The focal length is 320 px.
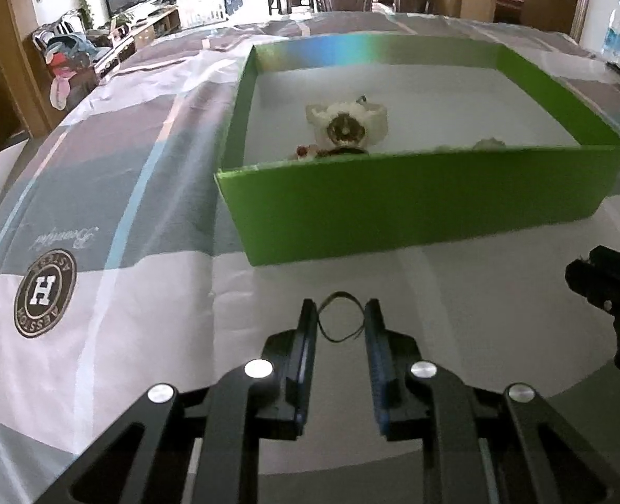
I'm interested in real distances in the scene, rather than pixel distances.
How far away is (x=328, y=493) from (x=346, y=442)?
27 mm

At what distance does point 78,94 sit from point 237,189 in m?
3.355

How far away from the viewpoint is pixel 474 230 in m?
0.183

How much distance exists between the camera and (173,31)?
3.507 metres

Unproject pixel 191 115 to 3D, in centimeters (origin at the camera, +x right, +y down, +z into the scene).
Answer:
(-13.4, -14.7, 31.8)

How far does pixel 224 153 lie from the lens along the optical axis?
15.3 centimetres

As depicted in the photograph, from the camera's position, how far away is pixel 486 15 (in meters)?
1.545

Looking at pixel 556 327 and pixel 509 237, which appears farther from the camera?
pixel 509 237

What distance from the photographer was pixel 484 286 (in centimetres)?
17.2

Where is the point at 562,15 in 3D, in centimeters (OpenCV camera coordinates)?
(217.2, -203.2, 155.9)

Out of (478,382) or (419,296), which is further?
(419,296)

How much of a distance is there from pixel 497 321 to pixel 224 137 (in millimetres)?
181

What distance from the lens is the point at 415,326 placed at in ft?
0.536

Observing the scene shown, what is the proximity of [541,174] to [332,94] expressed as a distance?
0.735 ft

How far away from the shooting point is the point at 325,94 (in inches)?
11.80

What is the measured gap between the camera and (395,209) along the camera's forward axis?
16.2cm

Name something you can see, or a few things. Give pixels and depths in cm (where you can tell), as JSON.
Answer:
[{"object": "water bottle", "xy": [615, 28]}, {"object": "green box", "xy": [423, 208], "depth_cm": 16.4}, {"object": "round logo", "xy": [45, 295]}]
